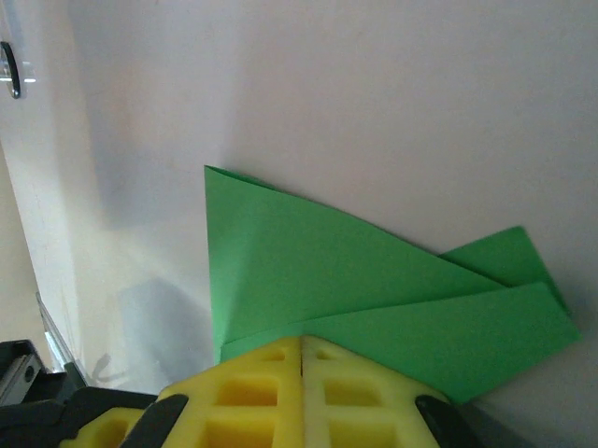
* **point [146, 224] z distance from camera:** 6.4 in.
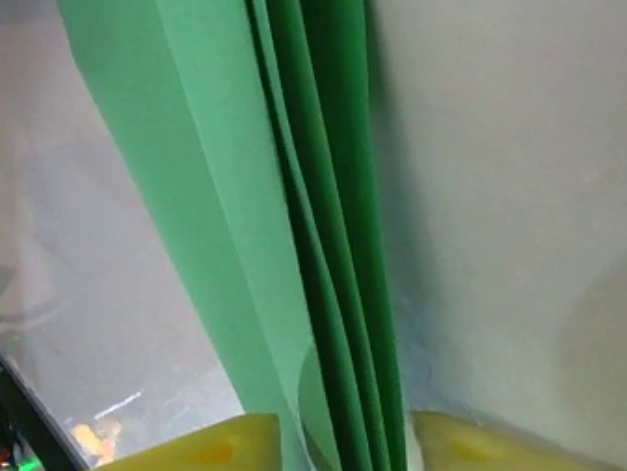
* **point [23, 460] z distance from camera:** 14.3 in.
